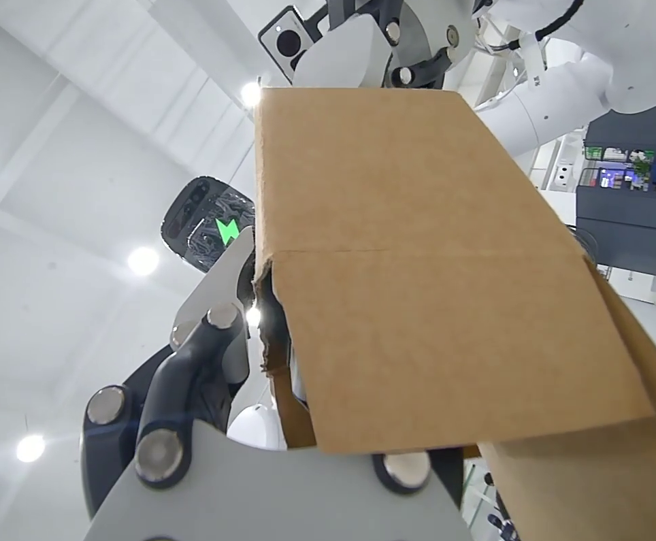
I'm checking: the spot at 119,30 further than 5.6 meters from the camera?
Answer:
No.
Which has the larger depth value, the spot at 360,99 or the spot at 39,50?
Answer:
The spot at 39,50.
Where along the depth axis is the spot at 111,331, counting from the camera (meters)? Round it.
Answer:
~3.2 meters.
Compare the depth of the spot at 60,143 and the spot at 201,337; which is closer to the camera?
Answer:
The spot at 201,337.
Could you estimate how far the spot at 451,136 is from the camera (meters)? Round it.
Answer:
~0.1 meters.
